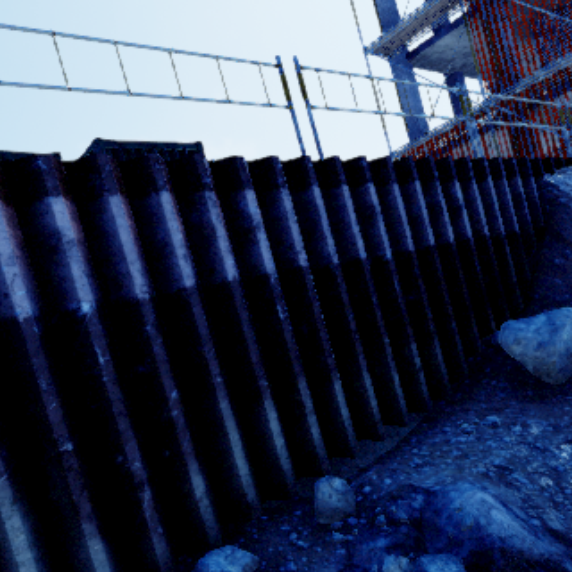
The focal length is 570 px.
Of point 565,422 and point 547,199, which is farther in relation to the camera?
point 547,199

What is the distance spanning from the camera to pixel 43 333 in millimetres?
4362

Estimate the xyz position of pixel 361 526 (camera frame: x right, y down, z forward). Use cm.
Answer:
(66, 209, 469)

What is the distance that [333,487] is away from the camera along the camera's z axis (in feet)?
16.1

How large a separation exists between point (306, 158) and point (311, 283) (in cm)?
145

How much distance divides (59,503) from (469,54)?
26382 mm

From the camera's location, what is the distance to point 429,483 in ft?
16.6

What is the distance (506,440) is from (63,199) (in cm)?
484

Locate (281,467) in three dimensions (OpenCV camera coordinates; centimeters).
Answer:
(-5, 180, 541)

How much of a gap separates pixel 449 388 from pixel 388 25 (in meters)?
21.1

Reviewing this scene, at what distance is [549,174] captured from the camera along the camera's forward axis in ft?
36.5

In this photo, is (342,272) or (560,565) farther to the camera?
(342,272)

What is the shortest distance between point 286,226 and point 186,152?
694 cm

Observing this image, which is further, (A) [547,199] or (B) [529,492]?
(A) [547,199]

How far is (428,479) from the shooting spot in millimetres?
5149

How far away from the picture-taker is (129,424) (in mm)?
4529

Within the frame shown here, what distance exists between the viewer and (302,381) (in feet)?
19.2

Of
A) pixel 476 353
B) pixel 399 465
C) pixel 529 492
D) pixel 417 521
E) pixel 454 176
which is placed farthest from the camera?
pixel 454 176

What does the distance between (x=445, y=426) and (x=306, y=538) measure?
2594mm

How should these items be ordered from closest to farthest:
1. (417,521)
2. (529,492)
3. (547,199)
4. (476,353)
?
(417,521), (529,492), (476,353), (547,199)

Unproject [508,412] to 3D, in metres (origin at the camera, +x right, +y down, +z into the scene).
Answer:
(2.60, 1.50, 6.58)

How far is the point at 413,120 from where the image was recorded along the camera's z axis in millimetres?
24676

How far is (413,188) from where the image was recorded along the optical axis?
8051 millimetres
